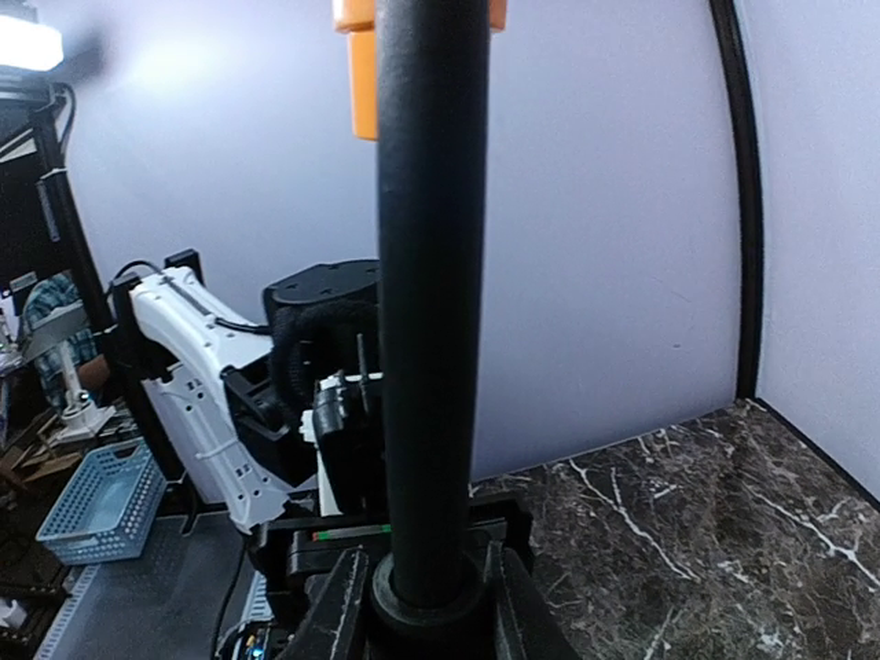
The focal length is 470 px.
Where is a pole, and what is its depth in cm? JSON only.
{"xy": [432, 41], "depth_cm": 3.9}
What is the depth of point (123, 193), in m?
0.551
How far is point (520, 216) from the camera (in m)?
0.608
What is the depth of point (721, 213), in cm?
62.1
